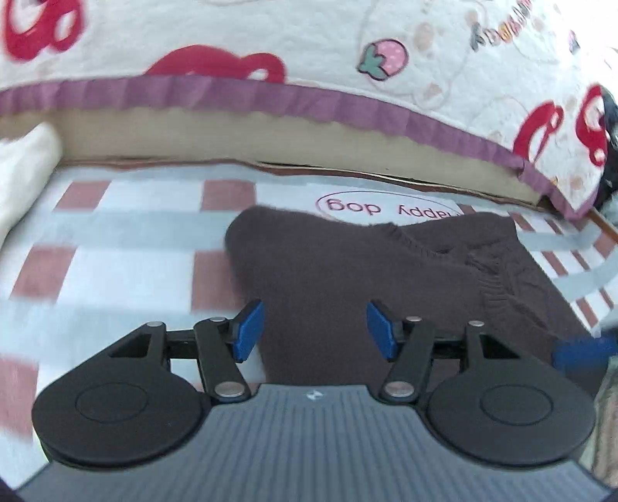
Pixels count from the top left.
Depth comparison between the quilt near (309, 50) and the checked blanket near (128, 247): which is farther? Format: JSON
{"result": "quilt"}
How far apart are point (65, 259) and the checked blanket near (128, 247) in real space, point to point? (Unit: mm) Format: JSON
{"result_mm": 72}
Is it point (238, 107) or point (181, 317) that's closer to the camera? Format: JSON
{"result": "point (181, 317)"}
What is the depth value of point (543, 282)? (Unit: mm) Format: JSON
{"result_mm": 361}
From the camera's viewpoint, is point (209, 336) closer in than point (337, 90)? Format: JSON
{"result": true}
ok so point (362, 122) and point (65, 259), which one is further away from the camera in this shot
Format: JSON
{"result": "point (362, 122)"}
